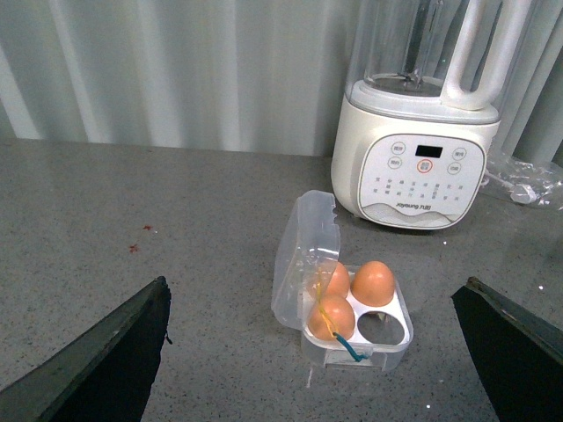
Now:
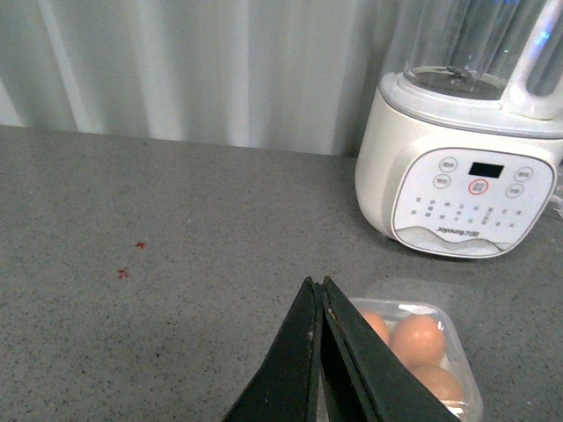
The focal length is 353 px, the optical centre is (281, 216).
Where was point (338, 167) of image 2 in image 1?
[319, 165]
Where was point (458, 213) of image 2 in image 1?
[411, 189]
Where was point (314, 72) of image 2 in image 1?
[294, 83]
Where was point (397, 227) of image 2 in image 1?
[363, 204]
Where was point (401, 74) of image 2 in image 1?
[362, 80]
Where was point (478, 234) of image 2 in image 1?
[430, 207]
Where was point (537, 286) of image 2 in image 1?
[484, 252]
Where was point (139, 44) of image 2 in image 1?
[143, 63]
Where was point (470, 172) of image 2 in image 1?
[416, 154]
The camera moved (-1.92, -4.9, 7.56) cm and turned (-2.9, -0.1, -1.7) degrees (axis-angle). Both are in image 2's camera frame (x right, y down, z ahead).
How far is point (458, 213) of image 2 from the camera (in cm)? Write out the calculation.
In image 1: (411, 189)
Lens distortion: small
Corrected for the turn = (411, 189) rotated by (2.9, 0.1, 1.7) degrees = (413, 175)
Parallax in x = 413 − 458 = -45 px
Pixels from centre = 413 − 281 = 132 px
Depth = (focal length × move right − pixels from centre × move ahead) / parallax = (353 × (-1.92) − 132 × 7.56) / (-45) = (-677.76 − 997.92) / (-45) = -1675.68 / (-45) = 37.2 cm
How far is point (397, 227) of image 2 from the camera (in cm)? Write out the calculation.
In image 1: (363, 204)
Lens distortion: small
Corrected for the turn = (363, 204) rotated by (2.9, 0.1, 1.7) degrees = (364, 189)
Parallax in y = 189 − 227 = -38 px
Pixels from centre = 189 − 216 = -27 px
Depth = (focal length × move down − pixels from centre × move ahead) / parallax = (353 × (-4.9) − (-27) × 7.56) / (-38) = (-1729.7 − (-204.12)) / (-38) = -1525.58 / (-38) = 40.1 cm
